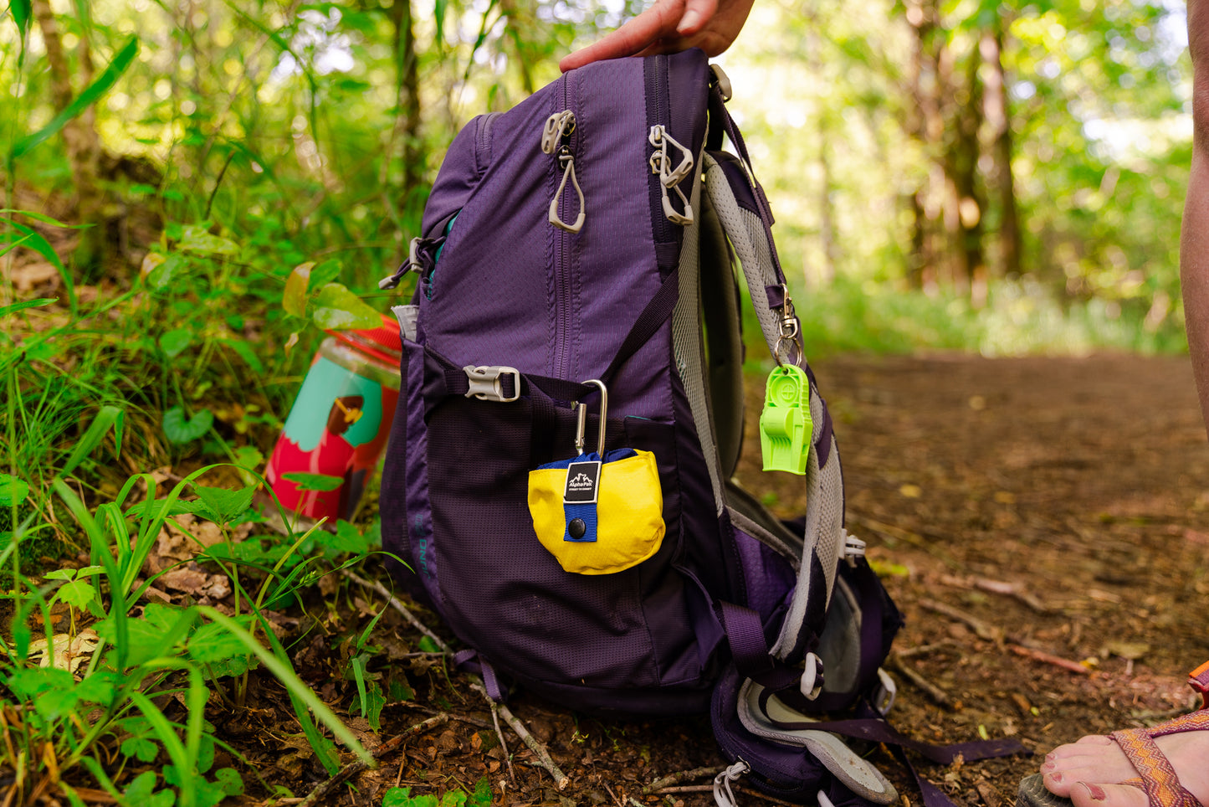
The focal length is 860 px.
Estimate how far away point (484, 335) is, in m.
0.595
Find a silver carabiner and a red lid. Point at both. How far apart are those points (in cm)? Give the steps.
Silver carabiner: at (584, 421), depth ≈ 55.8 cm
Red lid: at (375, 339), depth ≈ 67.6 cm
Gap in the image plane ≈ 17.8 cm
Depth gap = 67.6 - 55.8 = 11.8 cm
Straight-line distance = sqrt(gap in the image plane^2 + depth gap^2) = sqrt(17.8^2 + 11.8^2) = 21.4 cm
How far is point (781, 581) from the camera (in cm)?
59.6
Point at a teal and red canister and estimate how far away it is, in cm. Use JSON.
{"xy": [337, 424], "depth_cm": 66.8}
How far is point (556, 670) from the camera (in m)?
0.562
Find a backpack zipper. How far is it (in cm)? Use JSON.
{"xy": [564, 233], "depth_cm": 58.2}
